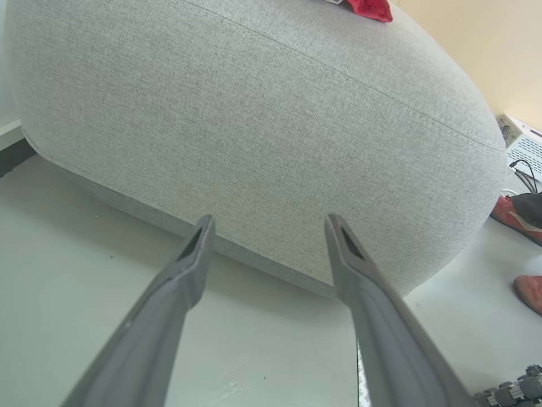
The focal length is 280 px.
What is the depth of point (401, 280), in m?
0.305
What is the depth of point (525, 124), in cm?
128.0
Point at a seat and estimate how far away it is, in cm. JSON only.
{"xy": [255, 130], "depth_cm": 24.1}
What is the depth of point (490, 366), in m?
0.445
